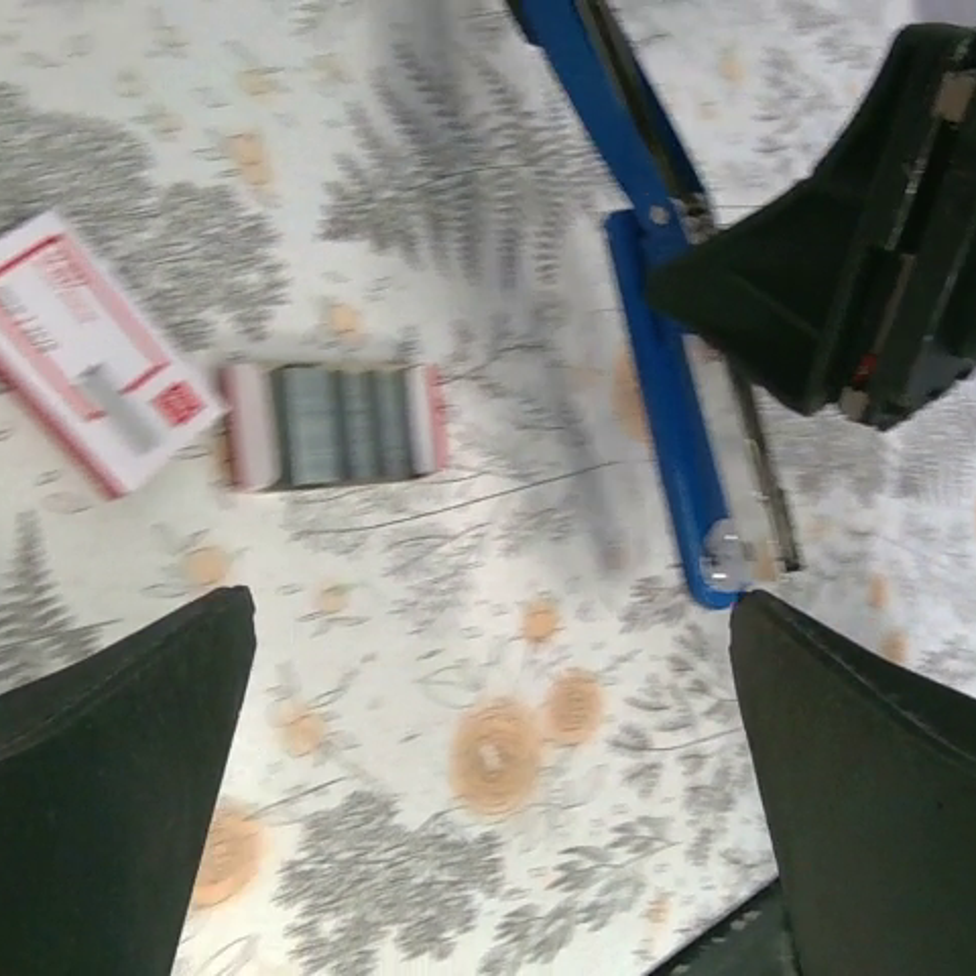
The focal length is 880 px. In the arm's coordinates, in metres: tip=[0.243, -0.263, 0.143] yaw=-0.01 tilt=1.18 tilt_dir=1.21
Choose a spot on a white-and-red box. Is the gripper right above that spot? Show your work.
White-and-red box: pixel (31, 295)
Where the gripper would land: (194, 625)
Error right in the picture ≈ -0.053 m
Error up in the picture ≈ 0.081 m
Picture right, in the arm's axes = (cos(yaw), sin(yaw)) = (cos(-0.01), sin(-0.01)) = (1.000, -0.010)
Picture up, in the arm's axes = (-sin(yaw), cos(yaw)) = (0.010, 1.000)
Move = error right × picture right + error up × picture up = -0.053 × (1.000, -0.010) + 0.081 × (0.010, 1.000) = (-0.052, 0.082) m
Goal = tip + move = (0.243, -0.263) + (-0.052, 0.082) = (0.191, -0.181) m
Distance to move = √((-0.052)² + 0.082²) = 0.097 m
Lined up (within 0.02 m)? 0.097 ≥ 0.02, so no
